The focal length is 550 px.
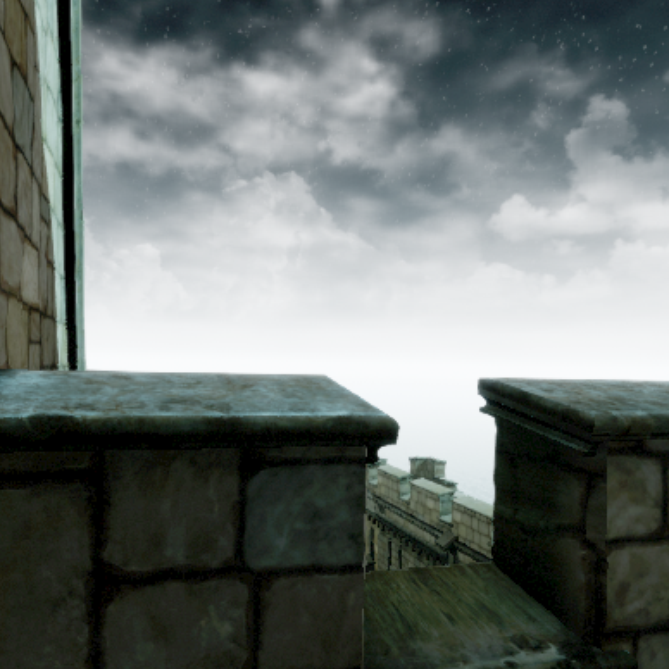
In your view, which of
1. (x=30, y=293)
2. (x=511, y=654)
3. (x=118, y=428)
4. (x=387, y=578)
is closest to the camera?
(x=118, y=428)

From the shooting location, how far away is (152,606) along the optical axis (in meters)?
1.44

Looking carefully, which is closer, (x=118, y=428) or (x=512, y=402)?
(x=118, y=428)

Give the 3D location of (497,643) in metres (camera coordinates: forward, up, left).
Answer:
(1.94, -1.10, -0.56)

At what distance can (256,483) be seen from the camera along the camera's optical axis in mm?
1562

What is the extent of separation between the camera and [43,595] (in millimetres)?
1349

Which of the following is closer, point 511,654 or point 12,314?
point 511,654

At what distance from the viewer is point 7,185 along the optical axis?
2.17 meters

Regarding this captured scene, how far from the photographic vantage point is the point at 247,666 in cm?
153

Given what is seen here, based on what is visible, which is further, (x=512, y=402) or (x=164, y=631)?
(x=512, y=402)

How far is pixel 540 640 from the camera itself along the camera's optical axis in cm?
199

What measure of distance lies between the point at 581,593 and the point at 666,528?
0.39 meters

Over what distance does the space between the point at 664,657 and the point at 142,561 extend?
6.29 ft

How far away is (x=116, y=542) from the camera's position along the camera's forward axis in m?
1.42

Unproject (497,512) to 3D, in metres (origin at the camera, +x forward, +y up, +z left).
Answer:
(2.51, -0.81, -0.72)

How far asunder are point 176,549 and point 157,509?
12 cm

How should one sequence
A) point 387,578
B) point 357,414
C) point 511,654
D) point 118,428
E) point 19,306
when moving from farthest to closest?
1. point 19,306
2. point 387,578
3. point 511,654
4. point 357,414
5. point 118,428

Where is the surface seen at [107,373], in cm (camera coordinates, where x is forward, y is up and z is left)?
(194, -15, 83)

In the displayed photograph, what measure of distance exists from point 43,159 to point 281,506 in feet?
8.57

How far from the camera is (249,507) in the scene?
1.56 m

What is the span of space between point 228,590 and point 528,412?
136cm

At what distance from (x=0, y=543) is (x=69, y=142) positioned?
3.19 metres

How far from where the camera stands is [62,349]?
3.95 meters
